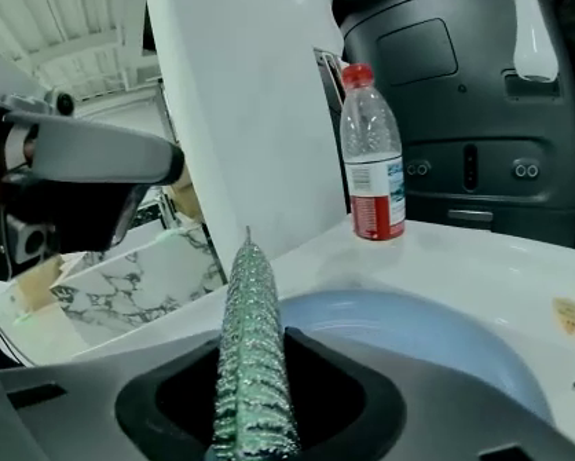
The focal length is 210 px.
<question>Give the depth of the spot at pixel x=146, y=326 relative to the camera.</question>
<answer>Somewhere near 19.3 cm.</answer>
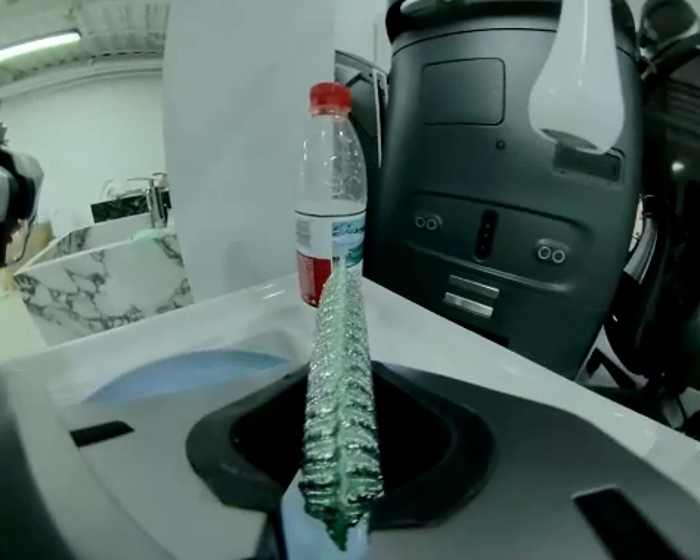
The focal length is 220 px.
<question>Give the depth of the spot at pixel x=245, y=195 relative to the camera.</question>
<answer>Somewhere near 26.5 cm.</answer>
